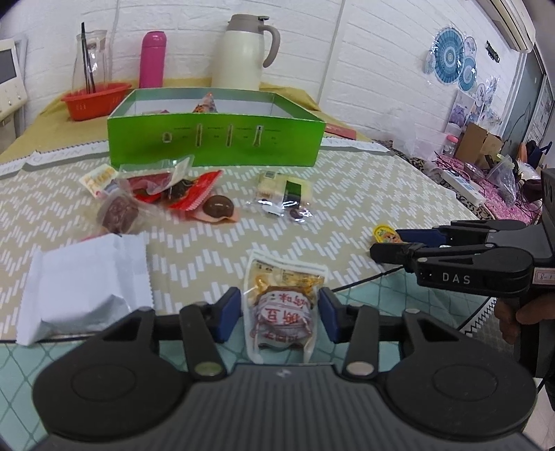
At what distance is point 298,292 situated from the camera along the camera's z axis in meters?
0.15

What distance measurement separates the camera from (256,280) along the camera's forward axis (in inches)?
6.87

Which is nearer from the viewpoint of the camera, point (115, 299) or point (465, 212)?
point (115, 299)

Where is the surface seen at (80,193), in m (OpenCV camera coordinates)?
(-0.221, -0.040, 0.212)

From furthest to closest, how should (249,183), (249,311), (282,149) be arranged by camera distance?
(282,149) → (249,183) → (249,311)

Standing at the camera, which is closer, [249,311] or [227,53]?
[249,311]

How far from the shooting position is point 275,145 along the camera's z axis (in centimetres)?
31.8

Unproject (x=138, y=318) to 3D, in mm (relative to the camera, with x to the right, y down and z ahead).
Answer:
(-55, 33, 82)

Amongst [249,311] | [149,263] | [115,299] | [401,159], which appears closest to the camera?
[115,299]

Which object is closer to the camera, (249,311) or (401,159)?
(249,311)

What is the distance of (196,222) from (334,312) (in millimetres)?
154

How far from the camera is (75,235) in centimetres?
16.9

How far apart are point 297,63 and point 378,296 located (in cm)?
75.8

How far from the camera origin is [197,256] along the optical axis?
188 millimetres

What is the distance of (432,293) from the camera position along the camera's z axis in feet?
0.68

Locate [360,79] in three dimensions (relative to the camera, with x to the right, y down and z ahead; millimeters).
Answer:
(274, -550, 801)

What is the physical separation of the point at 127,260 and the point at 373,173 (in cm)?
37.4

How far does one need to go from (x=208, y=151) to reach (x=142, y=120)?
0.09 meters

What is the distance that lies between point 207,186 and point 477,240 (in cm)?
25.5

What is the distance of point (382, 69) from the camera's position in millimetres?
798

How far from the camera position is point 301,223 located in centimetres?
24.8

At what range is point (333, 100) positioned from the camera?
0.82m

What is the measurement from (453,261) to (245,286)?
14.4cm
